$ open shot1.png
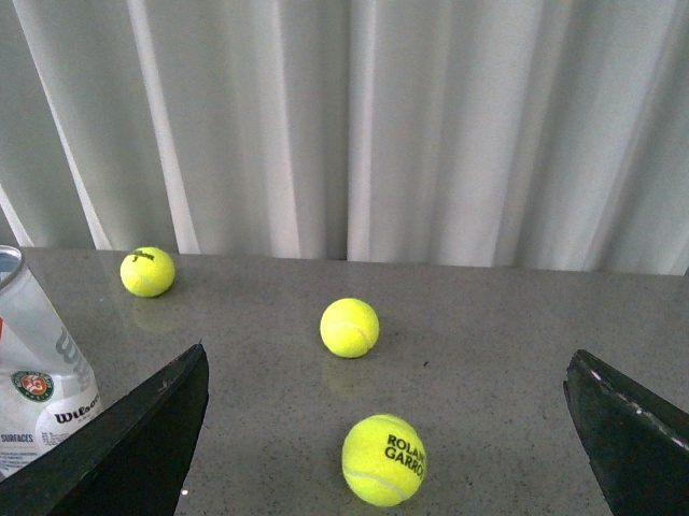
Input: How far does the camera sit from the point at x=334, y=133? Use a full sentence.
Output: Seen from the camera, the point at x=334, y=133 lies at a depth of 0.62m.
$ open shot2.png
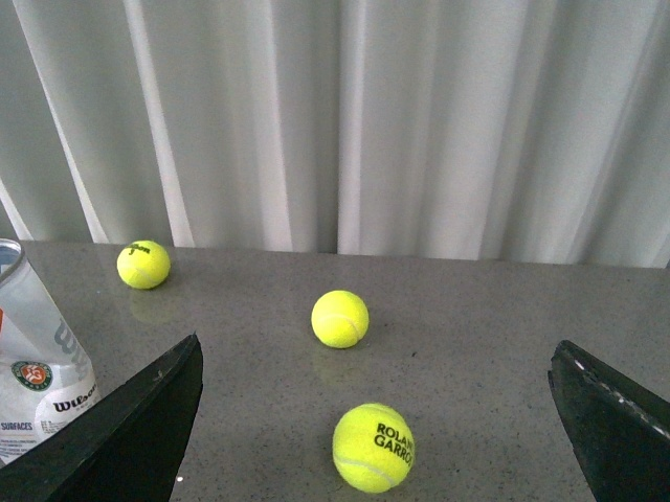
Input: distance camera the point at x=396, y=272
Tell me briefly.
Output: The camera is separated from the point at x=396, y=272 by 0.65m.
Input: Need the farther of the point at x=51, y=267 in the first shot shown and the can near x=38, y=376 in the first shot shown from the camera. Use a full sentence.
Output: Of the point at x=51, y=267 in the first shot shown and the can near x=38, y=376 in the first shot shown, the one with the larger depth is the point at x=51, y=267 in the first shot shown.
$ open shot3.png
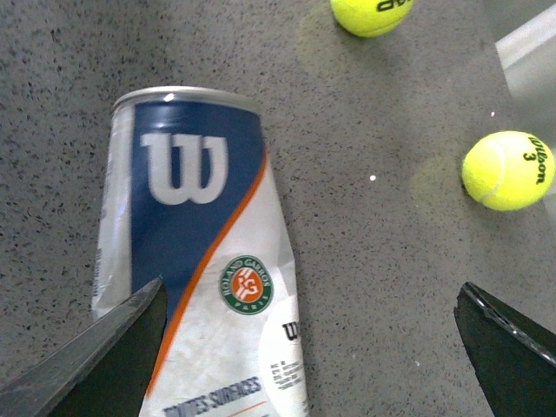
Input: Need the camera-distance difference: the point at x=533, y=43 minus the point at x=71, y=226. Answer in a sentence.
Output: The distance from the camera to the point at x=533, y=43 minus the distance to the point at x=71, y=226 comes out to 0.18m.
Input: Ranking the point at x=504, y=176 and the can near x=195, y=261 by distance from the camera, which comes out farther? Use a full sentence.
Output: When the point at x=504, y=176 and the can near x=195, y=261 are compared by camera distance, the farther is the point at x=504, y=176.
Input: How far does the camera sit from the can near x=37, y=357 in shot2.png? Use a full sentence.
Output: The can near x=37, y=357 in shot2.png has a depth from the camera of 0.27m.
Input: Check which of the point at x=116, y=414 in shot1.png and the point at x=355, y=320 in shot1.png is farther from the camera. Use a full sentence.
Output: Comparing how far the point at x=116, y=414 in shot1.png and the point at x=355, y=320 in shot1.png are from the camera, the farther is the point at x=355, y=320 in shot1.png.
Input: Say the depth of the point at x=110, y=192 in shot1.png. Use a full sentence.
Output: Seen from the camera, the point at x=110, y=192 in shot1.png lies at a depth of 0.66m.
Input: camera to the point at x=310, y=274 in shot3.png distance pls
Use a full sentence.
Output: The distance from the camera to the point at x=310, y=274 in shot3.png is 0.24m.
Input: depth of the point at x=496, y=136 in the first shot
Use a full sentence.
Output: The z-distance from the camera to the point at x=496, y=136 in the first shot is 0.58m.
